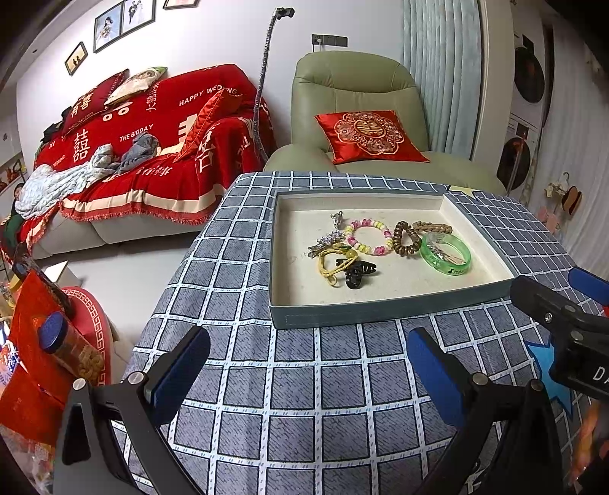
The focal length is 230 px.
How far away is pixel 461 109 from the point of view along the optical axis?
83.7 cm

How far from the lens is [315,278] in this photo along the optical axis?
0.826 feet

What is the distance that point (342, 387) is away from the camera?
16.5 centimetres

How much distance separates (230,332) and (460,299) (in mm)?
233

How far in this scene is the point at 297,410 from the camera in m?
0.152

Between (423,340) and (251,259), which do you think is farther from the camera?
(251,259)

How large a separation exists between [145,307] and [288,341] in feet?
3.320

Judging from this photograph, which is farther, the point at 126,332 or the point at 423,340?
the point at 126,332

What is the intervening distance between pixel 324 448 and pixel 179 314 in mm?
186

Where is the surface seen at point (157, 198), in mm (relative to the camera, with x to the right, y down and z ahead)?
(-655, -272, 854)

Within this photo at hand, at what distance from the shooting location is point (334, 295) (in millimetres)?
233

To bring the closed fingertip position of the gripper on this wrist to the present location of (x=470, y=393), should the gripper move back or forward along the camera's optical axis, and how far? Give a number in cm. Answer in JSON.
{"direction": "back", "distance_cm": 7.4}

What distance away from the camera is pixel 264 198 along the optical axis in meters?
0.393

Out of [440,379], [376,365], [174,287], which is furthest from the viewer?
[174,287]

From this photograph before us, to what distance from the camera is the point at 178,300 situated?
0.745 ft

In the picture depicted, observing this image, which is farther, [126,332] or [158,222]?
[158,222]

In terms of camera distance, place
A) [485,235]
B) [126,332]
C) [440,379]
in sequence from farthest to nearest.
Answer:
1. [126,332]
2. [485,235]
3. [440,379]

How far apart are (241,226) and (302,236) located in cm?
9.2

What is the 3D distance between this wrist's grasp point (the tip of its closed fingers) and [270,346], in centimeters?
8.2

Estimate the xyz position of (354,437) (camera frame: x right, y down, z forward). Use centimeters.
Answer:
(3.5, 12.9, 13.4)

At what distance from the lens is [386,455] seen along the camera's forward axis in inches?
4.70

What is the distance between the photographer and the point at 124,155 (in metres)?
1.026

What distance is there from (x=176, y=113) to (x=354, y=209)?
1.457m

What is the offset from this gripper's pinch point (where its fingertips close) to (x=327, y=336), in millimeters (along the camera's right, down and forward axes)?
(18, 33, 72)

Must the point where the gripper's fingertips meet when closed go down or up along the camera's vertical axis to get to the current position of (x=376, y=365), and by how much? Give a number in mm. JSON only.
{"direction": "down", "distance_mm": 53}

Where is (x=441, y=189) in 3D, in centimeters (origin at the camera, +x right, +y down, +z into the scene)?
(30.7, -16.3, 45.7)

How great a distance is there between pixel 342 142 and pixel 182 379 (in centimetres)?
98.2
